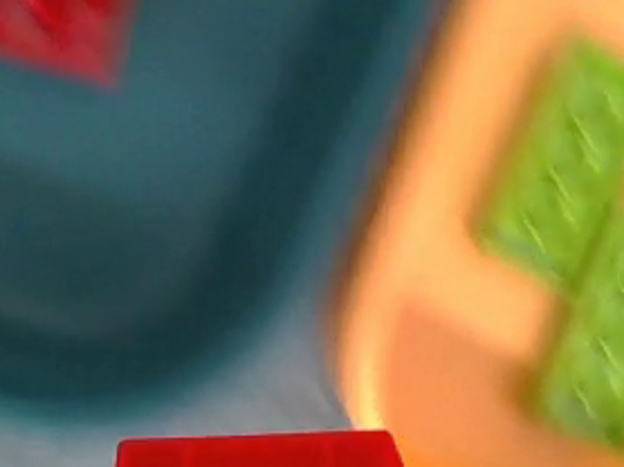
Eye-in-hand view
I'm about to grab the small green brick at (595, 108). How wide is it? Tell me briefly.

Around 3.4 cm across.

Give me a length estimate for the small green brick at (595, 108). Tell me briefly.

6.4 cm end to end.

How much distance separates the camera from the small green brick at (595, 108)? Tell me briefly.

Maybe 24.7 cm.

